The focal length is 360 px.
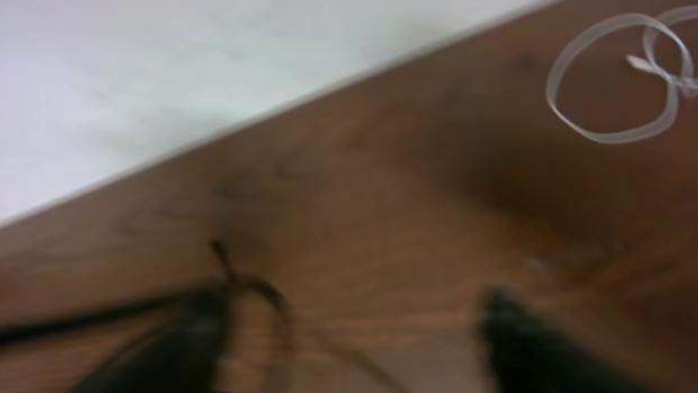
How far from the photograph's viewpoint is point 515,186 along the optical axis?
375 millimetres

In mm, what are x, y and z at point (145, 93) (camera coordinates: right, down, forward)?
(-271, -137, 479)

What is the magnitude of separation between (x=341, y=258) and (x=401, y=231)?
0.243 ft

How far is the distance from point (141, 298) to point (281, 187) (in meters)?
0.25

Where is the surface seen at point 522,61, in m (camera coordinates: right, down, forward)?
(0.207, -0.161, 0.429)

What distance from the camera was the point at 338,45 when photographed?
460 millimetres

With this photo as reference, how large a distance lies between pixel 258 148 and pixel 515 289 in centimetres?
38.0

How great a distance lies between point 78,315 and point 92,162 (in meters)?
0.24

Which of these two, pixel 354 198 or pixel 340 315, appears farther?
pixel 354 198

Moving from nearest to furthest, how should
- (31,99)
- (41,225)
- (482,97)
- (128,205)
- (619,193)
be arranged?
1. (619,193)
2. (482,97)
3. (31,99)
4. (128,205)
5. (41,225)

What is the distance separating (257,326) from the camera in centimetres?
41.8

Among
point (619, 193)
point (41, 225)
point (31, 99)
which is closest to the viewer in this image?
point (619, 193)

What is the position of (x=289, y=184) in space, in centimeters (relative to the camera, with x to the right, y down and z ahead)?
(-8.0, -1.6, 48.4)

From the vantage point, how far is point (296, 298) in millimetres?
414

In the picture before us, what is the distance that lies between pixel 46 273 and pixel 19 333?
9.3 cm

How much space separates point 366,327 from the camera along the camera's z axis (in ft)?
1.22

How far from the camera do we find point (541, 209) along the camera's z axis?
35.6cm

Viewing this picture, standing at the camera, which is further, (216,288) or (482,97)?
(216,288)

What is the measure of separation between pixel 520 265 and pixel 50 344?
2.127ft

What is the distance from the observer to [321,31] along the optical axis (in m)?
0.44

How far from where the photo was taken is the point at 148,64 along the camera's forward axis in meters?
0.44

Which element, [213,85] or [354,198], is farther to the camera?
[213,85]

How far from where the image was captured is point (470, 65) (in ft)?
1.49
